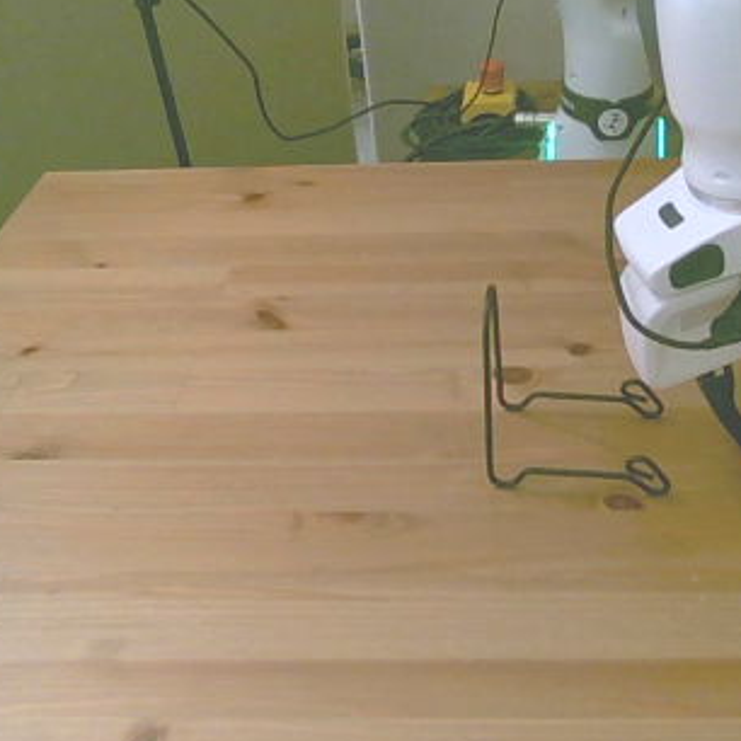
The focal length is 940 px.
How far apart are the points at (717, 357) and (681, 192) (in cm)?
10.5
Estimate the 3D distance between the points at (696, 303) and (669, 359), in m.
0.039
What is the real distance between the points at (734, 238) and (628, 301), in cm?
7.8
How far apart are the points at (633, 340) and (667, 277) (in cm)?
6.0
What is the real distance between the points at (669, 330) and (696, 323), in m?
0.017
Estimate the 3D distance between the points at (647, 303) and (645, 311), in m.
0.004
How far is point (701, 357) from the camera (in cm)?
56.1
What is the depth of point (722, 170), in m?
0.487
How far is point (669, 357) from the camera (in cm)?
55.6
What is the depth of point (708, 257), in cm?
50.4
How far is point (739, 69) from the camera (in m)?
0.444
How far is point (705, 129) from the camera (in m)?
0.474
